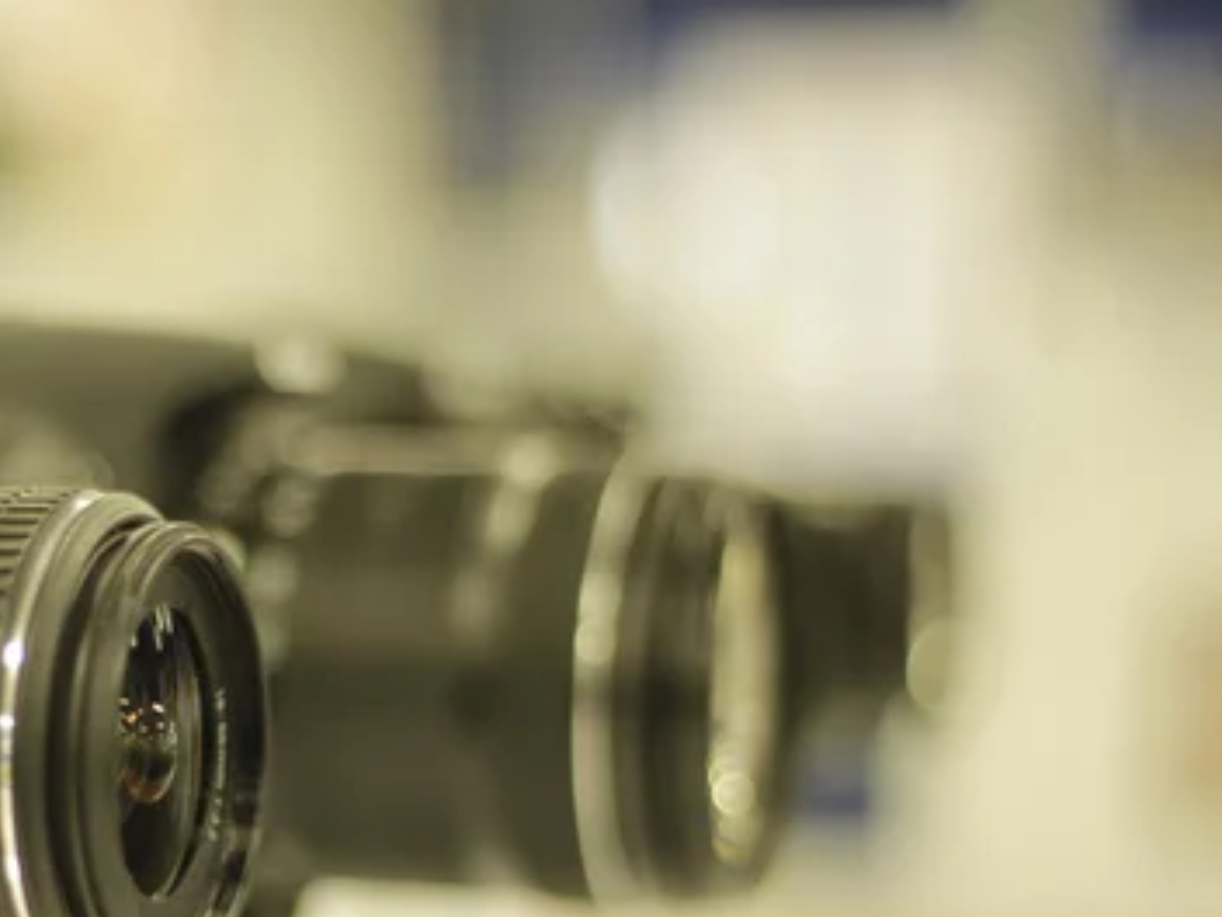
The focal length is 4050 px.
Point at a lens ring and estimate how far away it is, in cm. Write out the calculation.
Pixel: (602, 682)
Edges: (595, 897), (616, 463)
Span in pixels = √((616 − 595)² + (897 − 463)²) = 435 px
Actual span ≈ 7.6 cm
Depth = focal length × actual span / span in pixels = 4050 × 7.6 / 435 = 70.8 cm
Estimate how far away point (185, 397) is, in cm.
72.4
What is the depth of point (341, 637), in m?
0.716
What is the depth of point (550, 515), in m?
0.717
